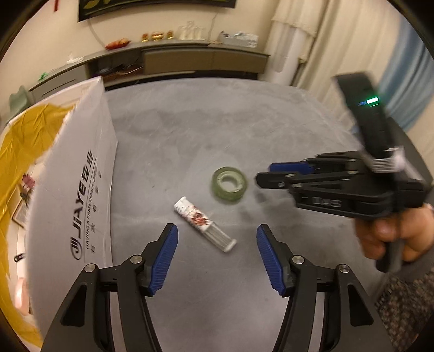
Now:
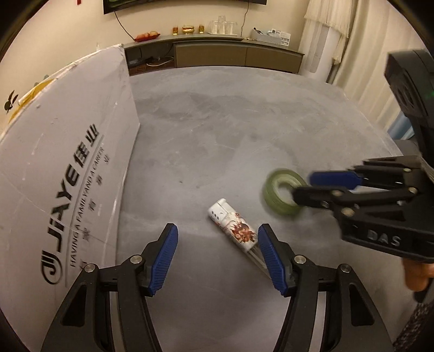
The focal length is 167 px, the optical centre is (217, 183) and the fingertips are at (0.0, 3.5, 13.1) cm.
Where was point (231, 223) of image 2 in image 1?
[190, 214]
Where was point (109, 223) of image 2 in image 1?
[105, 220]
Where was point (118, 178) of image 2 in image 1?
[107, 188]
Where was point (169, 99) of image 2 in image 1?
[140, 117]
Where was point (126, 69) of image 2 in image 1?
[105, 98]
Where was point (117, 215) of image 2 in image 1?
[109, 214]
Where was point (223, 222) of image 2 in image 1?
[185, 213]
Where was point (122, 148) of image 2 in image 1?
[107, 164]
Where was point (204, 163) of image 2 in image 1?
[170, 171]
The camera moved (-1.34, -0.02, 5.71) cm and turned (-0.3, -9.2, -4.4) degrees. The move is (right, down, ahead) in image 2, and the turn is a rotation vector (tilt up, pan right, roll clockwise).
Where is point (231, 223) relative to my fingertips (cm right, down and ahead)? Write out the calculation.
Same point in image 1: (190, 214)
Lens distortion: small
With the camera's turn undone = (190, 214) rotated by (0.3, 9.2, 4.4) degrees = (215, 212)
Parallax in x = 215 - 231 = -16 px
Pixels from centre = 215 - 217 = -2 px
Depth = (focal length × move right - pixels from centre × move ahead) / parallax = (167 × (-1.34) - (-2) × 5.71) / (-16) = (-223.78 - (-11.42)) / (-16) = -212.36 / (-16) = 13.3 cm
Right of the camera = (x - centre x) × depth / focal length = (231 - 217) × 13.3 / 167 = 1.1 cm
Down from the camera = (y - centre y) × depth / focal length = (223 - 183) × 13.3 / 167 = 3.2 cm
From the fingertips = (right, down, depth) - fingertips = (1.1, 3.2, 13.3) - (0.0, 3.5, 13.1) = (1.1, -0.3, 0.2) cm
Would the fingertips close on that exact spot? yes
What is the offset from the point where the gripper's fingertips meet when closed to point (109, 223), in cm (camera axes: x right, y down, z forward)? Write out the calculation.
Same point in image 1: (105, 220)
Lens distortion: too large to triangulate
Depth by eye ≈ 11.2 cm
Right of the camera ≈ -8.7 cm
Down from the camera ≈ 3.2 cm
From the fingertips = (right, down, depth) - fingertips = (-8.7, 3.2, 11.2) - (0.0, 3.5, 13.1) = (-8.7, -0.3, -1.9) cm
Would the fingertips close on that exact spot? no
